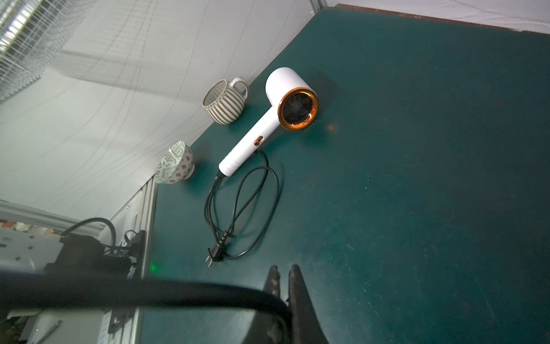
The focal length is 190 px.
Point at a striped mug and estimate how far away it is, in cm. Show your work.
Location: (224, 98)
Endpoints: (214, 85), (241, 112)
Size in the image = √((241 - 214)² + (112 - 85)²) = 38 px
Real size ≈ 10.7 cm
Distance = focal length × real size / size in the image = 190 × 10.7 / 38 = 53.5 cm
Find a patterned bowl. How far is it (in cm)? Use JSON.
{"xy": [180, 170], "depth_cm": 50.1}
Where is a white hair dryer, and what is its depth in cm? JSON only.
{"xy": [293, 98], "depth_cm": 35.3}
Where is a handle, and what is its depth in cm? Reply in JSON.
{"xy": [237, 79], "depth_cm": 50.3}
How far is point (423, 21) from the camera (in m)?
0.341
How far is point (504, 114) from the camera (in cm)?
21.1
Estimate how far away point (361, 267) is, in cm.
21.6
